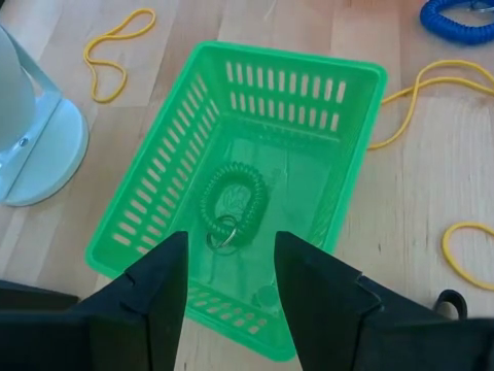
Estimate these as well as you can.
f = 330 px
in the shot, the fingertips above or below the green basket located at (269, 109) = below
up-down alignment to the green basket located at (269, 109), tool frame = up by 2.8 centimetres
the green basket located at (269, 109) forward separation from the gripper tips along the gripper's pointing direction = 13.6 centimetres
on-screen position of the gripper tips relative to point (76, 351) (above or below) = above
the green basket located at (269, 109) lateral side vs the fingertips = right
